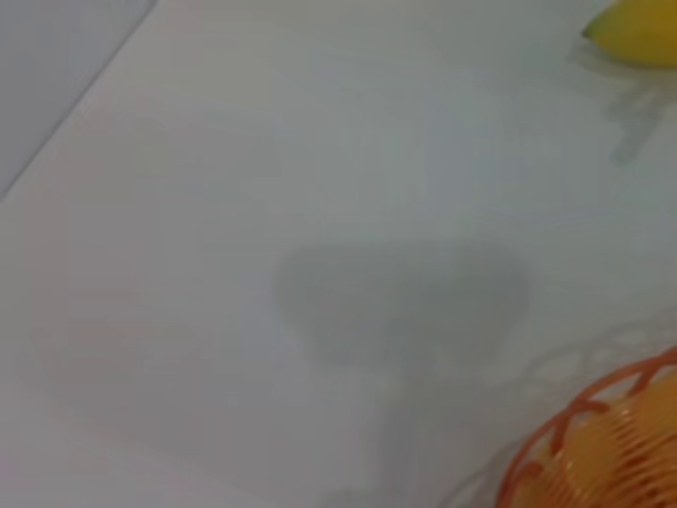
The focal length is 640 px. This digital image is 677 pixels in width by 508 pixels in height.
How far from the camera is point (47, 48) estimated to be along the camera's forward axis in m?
0.33

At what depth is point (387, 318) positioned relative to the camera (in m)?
0.28

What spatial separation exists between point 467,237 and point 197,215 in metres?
0.13

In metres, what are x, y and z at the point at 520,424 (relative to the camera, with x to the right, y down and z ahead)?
(0.072, 0.064, 0.247)

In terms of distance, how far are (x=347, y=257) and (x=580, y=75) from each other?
0.15 meters

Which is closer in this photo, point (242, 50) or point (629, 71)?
point (629, 71)

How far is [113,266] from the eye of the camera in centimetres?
31.5

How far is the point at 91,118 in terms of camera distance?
36.8 cm

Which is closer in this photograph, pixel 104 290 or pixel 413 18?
pixel 104 290

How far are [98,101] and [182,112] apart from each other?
54mm

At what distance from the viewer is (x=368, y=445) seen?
0.25m

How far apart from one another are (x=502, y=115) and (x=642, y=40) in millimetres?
71

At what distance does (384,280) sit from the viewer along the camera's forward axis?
28.8cm

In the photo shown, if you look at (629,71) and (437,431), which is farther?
(629,71)

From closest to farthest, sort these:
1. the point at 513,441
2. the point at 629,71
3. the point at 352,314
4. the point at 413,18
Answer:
the point at 513,441, the point at 352,314, the point at 629,71, the point at 413,18

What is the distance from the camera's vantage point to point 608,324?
0.859 ft

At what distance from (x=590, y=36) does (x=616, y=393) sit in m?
0.18

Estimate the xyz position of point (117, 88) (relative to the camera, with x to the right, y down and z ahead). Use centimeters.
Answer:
(-12.4, -9.8, 37.6)

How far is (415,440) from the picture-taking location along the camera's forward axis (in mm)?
250

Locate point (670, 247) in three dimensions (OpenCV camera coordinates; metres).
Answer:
(0.143, -0.004, 0.274)

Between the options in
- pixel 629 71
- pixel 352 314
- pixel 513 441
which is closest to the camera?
pixel 513 441

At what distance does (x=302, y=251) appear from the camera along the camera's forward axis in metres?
0.30

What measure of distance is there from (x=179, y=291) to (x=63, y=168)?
110 millimetres
